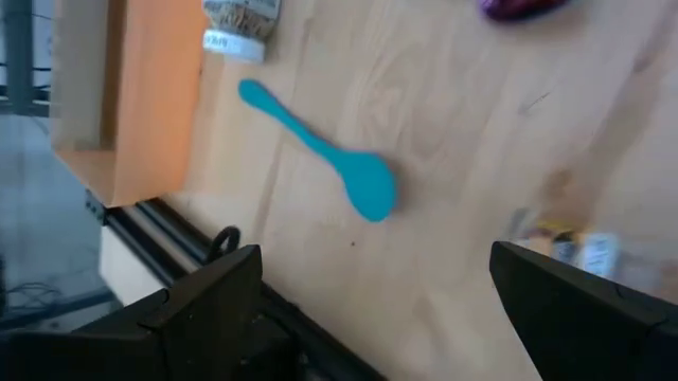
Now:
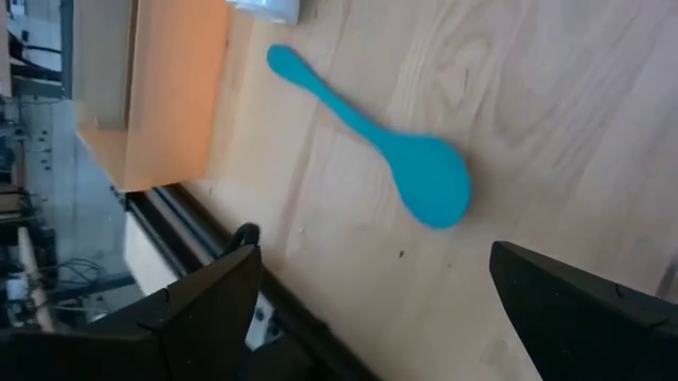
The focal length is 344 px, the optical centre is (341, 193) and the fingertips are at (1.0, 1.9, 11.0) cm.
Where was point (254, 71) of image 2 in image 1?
[227, 100]
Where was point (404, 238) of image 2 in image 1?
[353, 231]
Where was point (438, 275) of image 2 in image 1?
[379, 257]
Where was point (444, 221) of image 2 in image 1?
[380, 216]
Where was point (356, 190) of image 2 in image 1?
[316, 196]
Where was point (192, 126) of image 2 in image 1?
[172, 146]
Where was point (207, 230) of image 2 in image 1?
[188, 237]
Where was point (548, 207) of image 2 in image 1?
[448, 202]
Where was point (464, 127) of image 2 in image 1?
[391, 147]
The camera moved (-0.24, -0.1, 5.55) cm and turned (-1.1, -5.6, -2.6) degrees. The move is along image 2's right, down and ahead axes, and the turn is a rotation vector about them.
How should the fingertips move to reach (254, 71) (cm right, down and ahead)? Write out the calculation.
Match in image 1: (227, 100)
Lens distortion: small
Without the rotation = (227, 100) rotated by (1.1, 5.6, 2.6) degrees = (267, 91)
Shift in y = 91 - 71 = 20 px
Pixels from centre = 91 - 193 = -102 px
Depth = (focal length * move down - pixels from centre * move ahead) / shift = (344 * (-0.1) - (-102) * 5.55) / 20 = (-34.4 - (-566.1)) / 20 = 531.7 / 20 = 26.6 cm
Right of the camera = (x - centre x) * depth / focal length = (254 - 341) * 26.6 / 344 = -6.7 cm
Down from the camera = (y - centre y) * depth / focal length = (71 - 193) * 26.6 / 344 = -9.4 cm
Offset = (right, down, depth) - fingertips = (-6.7, -9.4, 26.6) - (1.0, 1.9, 11.0) = (-7.7, -11.3, 15.6) cm
Between the fingers? no
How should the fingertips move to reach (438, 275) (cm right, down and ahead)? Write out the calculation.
Match in image 1: (379, 257)
Lens distortion: small
Without the rotation = (379, 257) rotated by (1.1, 5.6, 2.6) degrees = (410, 254)
Shift in x = 410 - 438 = -28 px
Pixels from centre = 410 - 341 = 69 px
Depth = (focal length * move right - pixels from centre * move ahead) / shift = (344 * (-0.24) - 69 * 5.55) / (-28) = (-82.56 - 382.95) / (-28) = -465.51 / (-28) = 16.6 cm
Right of the camera = (x - centre x) * depth / focal length = (438 - 341) * 16.6 / 344 = 4.7 cm
Down from the camera = (y - centre y) * depth / focal length = (275 - 193) * 16.6 / 344 = 4.0 cm
Offset = (right, down, depth) - fingertips = (4.7, 4.0, 16.6) - (1.0, 1.9, 11.0) = (3.7, 2.1, 5.6) cm
Between the fingers? no
